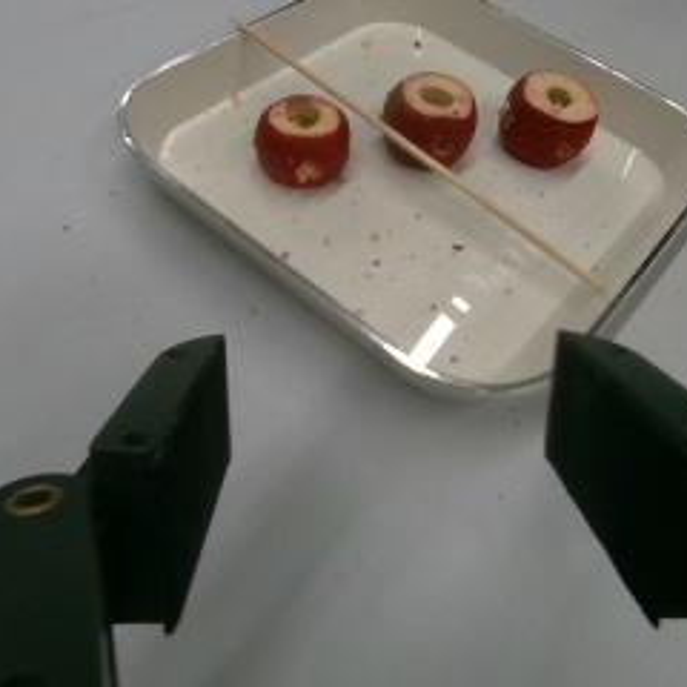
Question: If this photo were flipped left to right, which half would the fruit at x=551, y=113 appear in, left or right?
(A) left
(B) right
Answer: (A) left

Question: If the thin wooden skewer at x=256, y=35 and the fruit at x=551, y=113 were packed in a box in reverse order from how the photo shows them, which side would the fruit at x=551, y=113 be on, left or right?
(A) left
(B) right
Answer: (A) left

